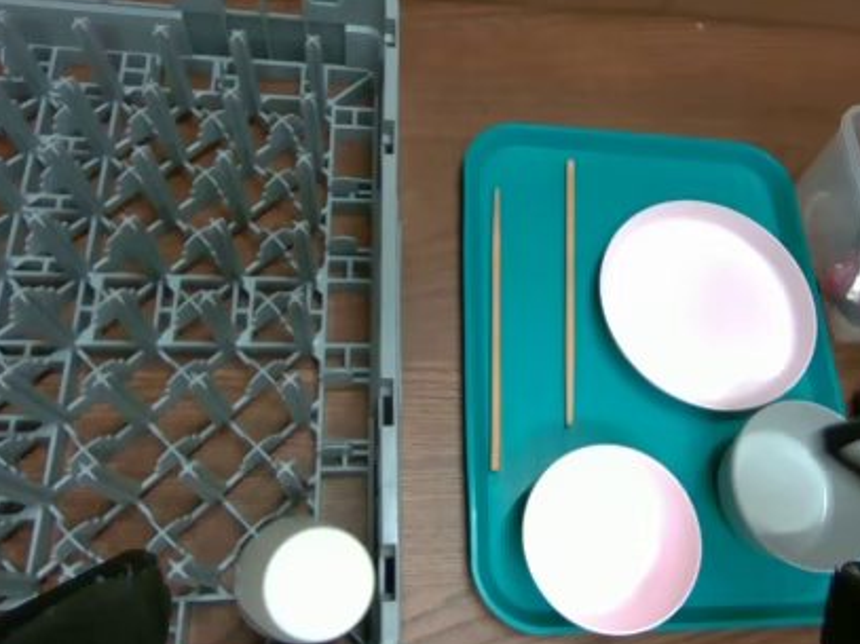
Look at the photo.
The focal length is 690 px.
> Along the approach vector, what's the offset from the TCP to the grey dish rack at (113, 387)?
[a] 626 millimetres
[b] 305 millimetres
b
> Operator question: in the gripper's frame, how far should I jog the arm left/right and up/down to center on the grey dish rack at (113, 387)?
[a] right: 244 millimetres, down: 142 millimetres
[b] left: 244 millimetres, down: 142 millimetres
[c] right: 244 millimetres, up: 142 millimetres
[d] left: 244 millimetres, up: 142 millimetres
b
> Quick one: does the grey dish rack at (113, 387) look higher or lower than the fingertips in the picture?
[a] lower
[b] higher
b
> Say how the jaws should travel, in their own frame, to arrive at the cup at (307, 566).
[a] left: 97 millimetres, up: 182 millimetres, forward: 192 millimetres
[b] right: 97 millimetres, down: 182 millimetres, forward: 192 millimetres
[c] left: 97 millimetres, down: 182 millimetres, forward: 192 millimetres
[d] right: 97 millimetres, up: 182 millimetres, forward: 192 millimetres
c
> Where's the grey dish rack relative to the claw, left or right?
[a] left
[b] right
a
